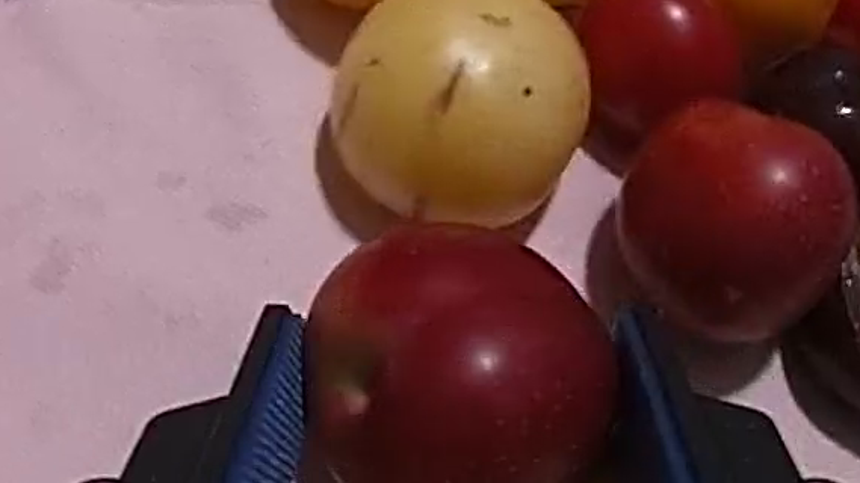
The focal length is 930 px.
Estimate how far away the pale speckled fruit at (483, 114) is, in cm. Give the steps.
Real size: about 3.9 cm
Endpoints: (349, 41), (569, 161)
Apparent size = sqrt((569 - 349)^2 + (161 - 41)^2) = 251 px
Distance from the camera = focal length * real size / apparent size = 930 * 3.9 / 251 = 14.5 cm
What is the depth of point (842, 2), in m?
0.19
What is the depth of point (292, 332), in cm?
11.4
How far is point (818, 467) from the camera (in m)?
0.14
